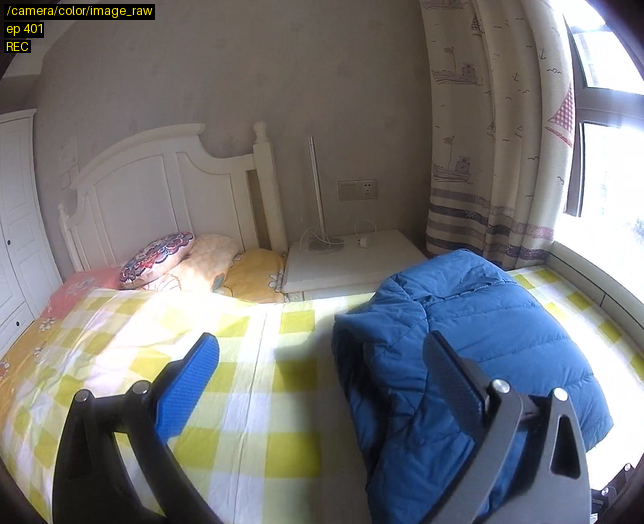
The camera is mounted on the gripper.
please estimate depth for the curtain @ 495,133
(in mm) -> approximately 505 millimeters
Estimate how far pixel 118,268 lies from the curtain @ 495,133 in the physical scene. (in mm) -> approximately 1649 millimeters
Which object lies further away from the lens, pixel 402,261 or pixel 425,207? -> pixel 425,207
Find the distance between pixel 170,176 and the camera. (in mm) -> approximately 936 millimeters
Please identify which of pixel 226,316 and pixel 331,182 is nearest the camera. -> pixel 226,316
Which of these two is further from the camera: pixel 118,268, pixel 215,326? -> pixel 118,268
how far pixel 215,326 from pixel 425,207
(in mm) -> approximately 1052 millimeters
